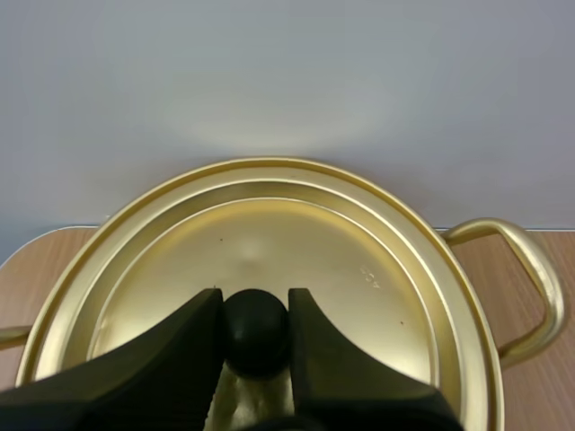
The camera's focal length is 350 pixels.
point (451, 28) distance to camera = 4.3 inches
Distance (point (513, 413), point (429, 275)) = 4.1 inches
farther object (point (429, 275) | point (207, 46)) = Point (429, 275)
point (390, 97) depth estimate = 5.3 inches
viewer distance to point (101, 113) = 5.7 inches
line length point (17, 310) to point (101, 113) = 5.9 inches
